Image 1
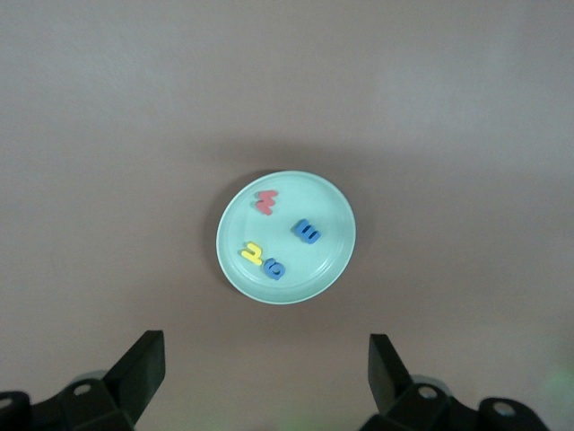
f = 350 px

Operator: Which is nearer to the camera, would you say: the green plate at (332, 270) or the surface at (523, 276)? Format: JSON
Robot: {"result": "green plate at (332, 270)"}
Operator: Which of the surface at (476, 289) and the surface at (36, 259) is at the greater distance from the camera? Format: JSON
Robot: {"result": "surface at (476, 289)"}
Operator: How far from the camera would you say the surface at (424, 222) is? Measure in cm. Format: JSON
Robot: {"result_cm": 55.7}
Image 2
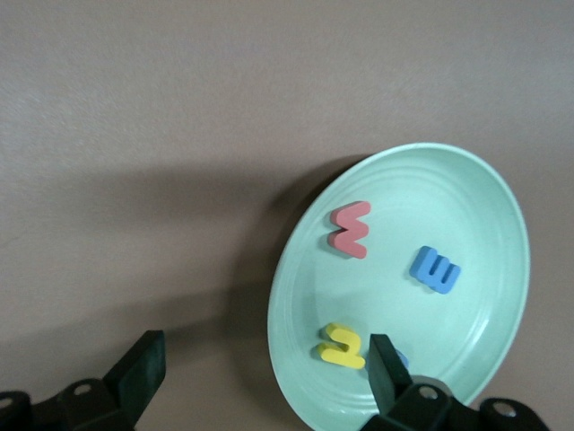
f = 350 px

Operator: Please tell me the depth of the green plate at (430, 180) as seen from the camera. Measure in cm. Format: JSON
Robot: {"result_cm": 23.2}
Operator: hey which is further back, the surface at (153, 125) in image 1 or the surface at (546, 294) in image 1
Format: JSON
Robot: {"result": "surface at (546, 294) in image 1"}
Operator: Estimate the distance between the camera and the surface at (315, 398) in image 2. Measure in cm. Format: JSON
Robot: {"result_cm": 22.1}
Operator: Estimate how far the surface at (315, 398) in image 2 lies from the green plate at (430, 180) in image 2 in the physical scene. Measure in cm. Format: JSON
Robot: {"result_cm": 16.1}
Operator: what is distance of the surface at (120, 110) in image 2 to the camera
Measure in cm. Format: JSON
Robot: {"result_cm": 16.9}
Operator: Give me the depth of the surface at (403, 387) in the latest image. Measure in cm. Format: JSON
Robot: {"result_cm": 11.4}
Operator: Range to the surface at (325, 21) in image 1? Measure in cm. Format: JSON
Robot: {"result_cm": 43.4}
